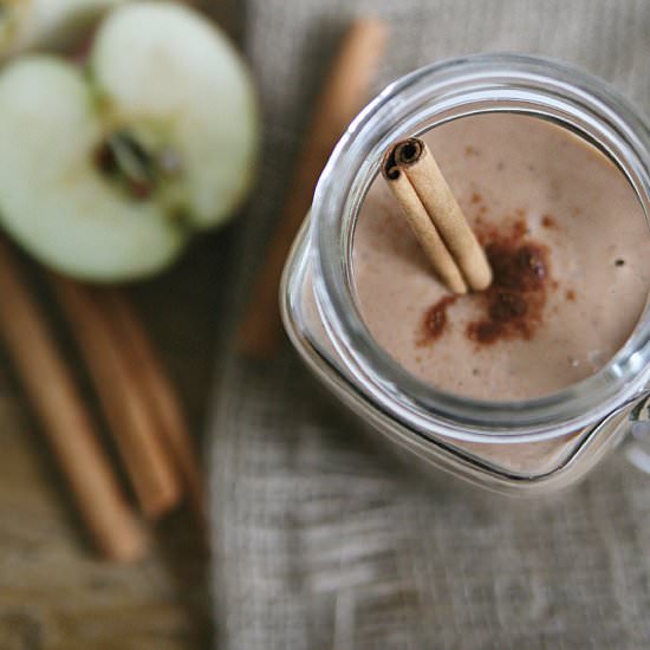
1. How big is the cinnamon stick on table at <309, 170> along its longest side? Answer in a sentence.
Judging from the image, the cinnamon stick on table at <309, 170> is about 9.3 centimeters long.
2. Depth estimate for the cinnamon stick on table at <309, 170>, please. Answer in a sentence.
The depth of the cinnamon stick on table at <309, 170> is 37.4 centimeters.
